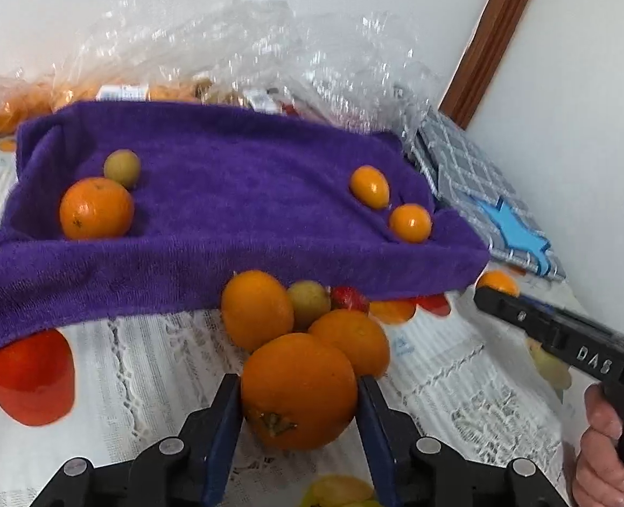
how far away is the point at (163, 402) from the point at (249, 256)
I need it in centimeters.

7.3

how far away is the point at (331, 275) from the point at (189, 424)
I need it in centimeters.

11.1

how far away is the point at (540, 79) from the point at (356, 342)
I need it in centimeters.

71.3

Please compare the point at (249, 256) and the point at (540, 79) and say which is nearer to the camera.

point at (249, 256)

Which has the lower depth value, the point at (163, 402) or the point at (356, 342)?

point at (163, 402)

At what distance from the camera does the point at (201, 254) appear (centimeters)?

13.5

